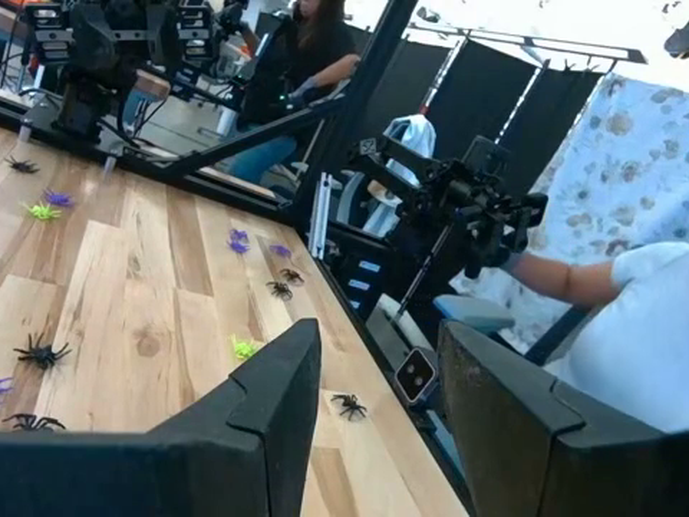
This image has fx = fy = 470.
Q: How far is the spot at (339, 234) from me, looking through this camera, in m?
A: 0.90
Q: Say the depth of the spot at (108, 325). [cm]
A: 37
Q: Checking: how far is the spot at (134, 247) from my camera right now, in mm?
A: 500
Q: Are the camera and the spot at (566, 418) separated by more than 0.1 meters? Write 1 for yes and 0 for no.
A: 0
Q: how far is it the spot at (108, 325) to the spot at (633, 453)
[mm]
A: 395
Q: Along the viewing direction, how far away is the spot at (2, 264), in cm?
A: 37
